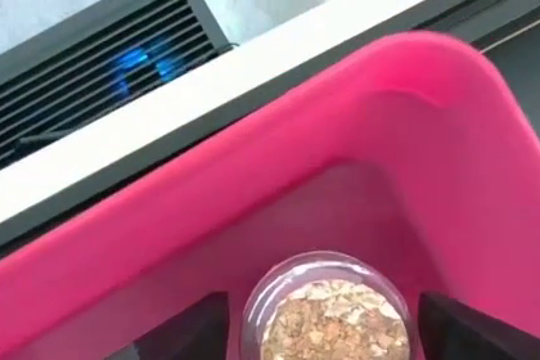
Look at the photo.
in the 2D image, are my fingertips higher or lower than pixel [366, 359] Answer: The fingertips are higher in the 2D image.
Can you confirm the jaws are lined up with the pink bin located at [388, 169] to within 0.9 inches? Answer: No.
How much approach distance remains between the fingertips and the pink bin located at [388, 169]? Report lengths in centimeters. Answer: 4.3 centimeters along the approach axis.
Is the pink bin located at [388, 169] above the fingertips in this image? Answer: Yes.
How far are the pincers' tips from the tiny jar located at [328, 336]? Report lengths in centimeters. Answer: I'd put it at 1.8 centimeters.
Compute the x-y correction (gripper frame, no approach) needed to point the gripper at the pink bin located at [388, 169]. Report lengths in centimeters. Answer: It's 2.4 centimeters right and 2.8 centimeters up in the gripper's frame.
